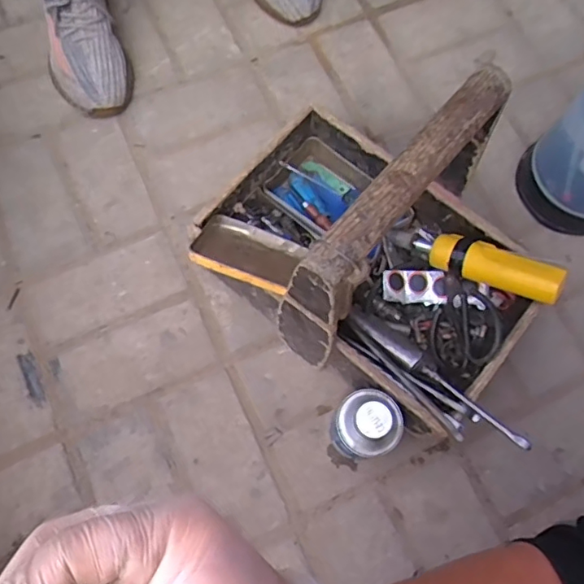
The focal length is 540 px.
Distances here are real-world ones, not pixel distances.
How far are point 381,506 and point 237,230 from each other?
350 millimetres

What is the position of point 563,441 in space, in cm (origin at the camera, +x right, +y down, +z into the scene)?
(31.6, 17.4, 63.3)

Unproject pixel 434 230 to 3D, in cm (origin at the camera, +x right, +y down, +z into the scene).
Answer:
(17.5, -7.5, 66.6)

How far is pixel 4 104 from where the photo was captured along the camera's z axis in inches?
29.59

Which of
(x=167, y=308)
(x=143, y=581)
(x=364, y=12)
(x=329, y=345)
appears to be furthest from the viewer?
(x=364, y=12)

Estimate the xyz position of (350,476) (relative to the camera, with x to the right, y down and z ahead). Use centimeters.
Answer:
(6.6, 20.9, 61.8)

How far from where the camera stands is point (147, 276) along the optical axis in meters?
0.688

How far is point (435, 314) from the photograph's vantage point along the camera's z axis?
639 mm

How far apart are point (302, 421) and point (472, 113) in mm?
379

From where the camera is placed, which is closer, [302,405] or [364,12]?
[302,405]

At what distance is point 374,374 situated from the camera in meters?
0.556

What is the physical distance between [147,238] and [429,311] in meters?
0.367

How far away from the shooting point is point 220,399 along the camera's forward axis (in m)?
0.632

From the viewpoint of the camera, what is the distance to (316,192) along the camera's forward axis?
690mm

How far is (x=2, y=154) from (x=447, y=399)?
642 mm

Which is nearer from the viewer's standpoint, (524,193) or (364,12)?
(524,193)

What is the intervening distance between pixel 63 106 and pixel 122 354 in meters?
0.362

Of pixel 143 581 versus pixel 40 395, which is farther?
pixel 40 395

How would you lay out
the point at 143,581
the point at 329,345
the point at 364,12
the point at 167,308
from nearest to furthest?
the point at 143,581 → the point at 329,345 → the point at 167,308 → the point at 364,12

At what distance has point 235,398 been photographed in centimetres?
63.6

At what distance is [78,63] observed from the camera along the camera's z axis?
719 millimetres

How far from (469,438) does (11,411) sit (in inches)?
20.85

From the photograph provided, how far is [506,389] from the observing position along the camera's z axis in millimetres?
653
